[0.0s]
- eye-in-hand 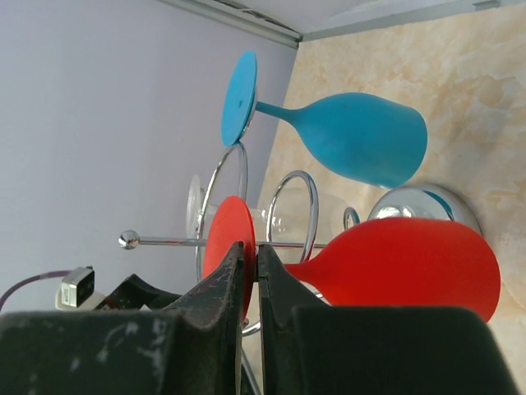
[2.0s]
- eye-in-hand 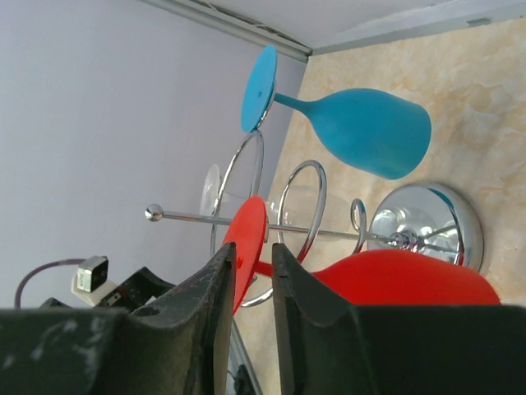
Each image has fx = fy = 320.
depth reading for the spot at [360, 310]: 34 millimetres
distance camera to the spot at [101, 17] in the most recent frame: 637 millimetres
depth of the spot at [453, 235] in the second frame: 327 millimetres
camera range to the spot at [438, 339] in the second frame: 32 millimetres
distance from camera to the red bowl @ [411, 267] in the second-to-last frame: 155 millimetres
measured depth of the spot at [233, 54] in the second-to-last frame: 708 millimetres
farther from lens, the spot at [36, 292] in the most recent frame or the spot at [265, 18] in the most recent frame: the spot at [36, 292] in the most recent frame
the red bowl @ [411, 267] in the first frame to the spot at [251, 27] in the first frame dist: 676 millimetres
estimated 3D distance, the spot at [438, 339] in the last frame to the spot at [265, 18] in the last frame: 745 millimetres
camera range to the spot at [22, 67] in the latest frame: 623 millimetres
